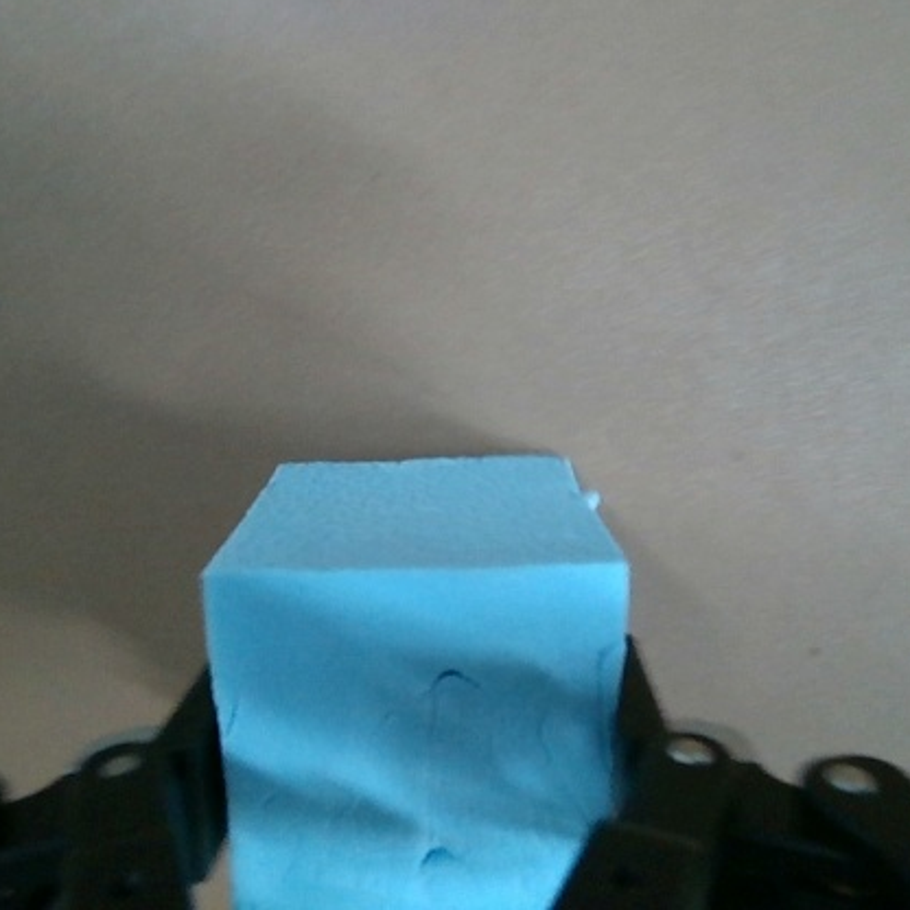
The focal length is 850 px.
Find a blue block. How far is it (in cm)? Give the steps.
Pixel: (418, 615)
Edge pixels: (213, 683), (617, 683)
Size in pixels = 617 − 213 = 404 px
Physical size ≈ 5.8 cm
Distance from the camera = focal length × physical size ÷ size in pixels = 850 × 5.8 ÷ 404 = 12.2 cm
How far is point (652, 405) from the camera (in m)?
0.171
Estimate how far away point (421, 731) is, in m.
0.122
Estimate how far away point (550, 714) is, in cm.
12.4
